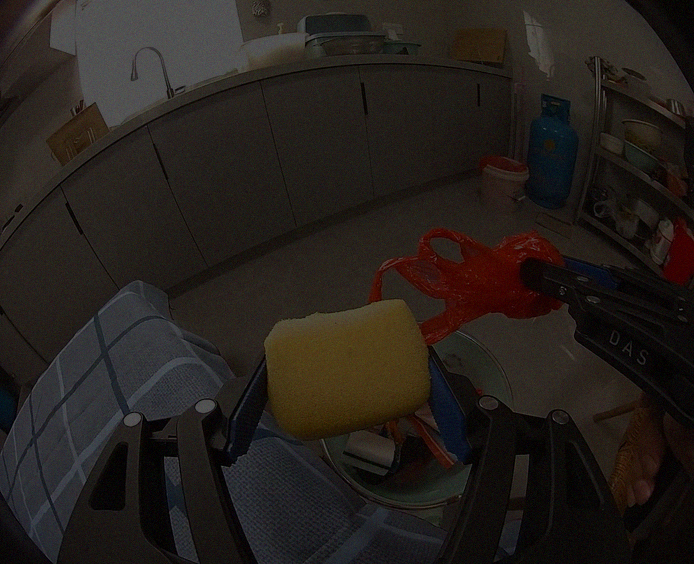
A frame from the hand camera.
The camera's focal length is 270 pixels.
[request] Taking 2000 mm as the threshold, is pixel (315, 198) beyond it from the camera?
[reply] nope
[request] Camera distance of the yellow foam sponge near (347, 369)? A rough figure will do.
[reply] 101 mm
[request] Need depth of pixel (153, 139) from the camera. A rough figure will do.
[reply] 641 mm
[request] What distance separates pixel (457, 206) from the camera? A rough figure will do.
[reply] 1271 mm
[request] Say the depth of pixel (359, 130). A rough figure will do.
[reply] 1004 mm
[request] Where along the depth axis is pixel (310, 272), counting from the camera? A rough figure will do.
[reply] 1046 mm
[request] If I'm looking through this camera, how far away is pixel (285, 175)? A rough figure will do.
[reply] 987 mm
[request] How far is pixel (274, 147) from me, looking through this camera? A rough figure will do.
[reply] 892 mm
